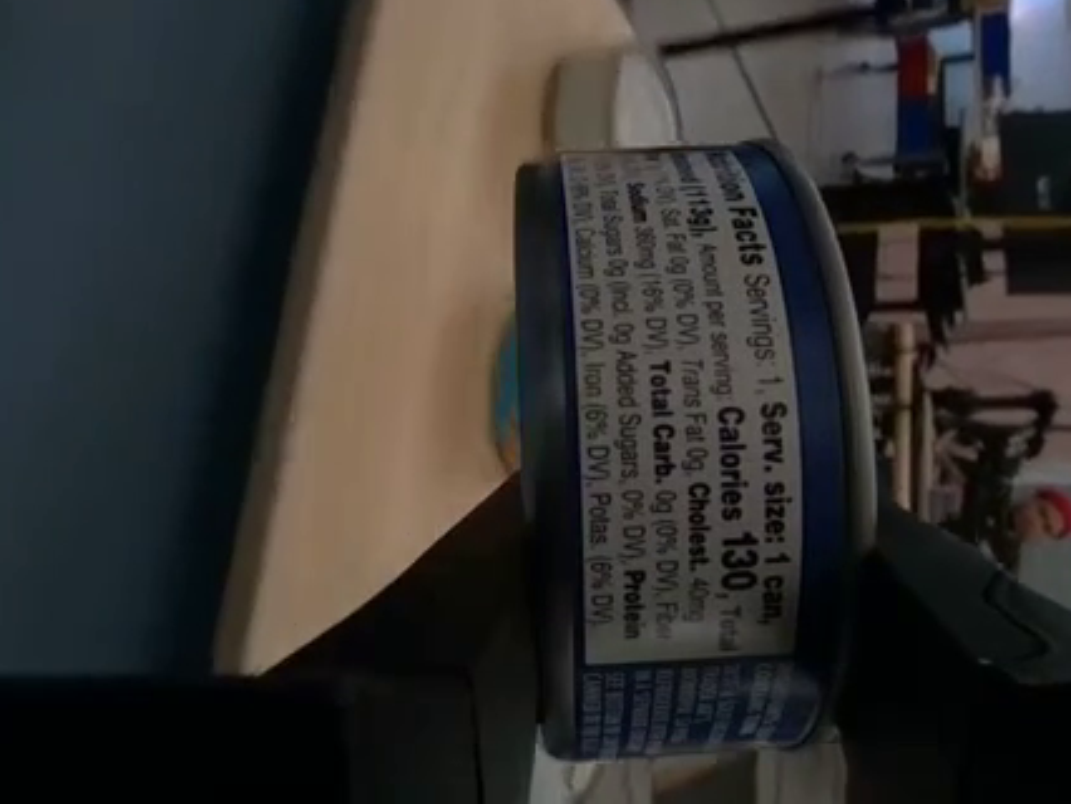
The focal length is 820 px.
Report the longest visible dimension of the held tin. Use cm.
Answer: 6.9 centimeters
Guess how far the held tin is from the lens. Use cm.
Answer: 8.0 centimeters
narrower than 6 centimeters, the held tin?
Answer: Yes
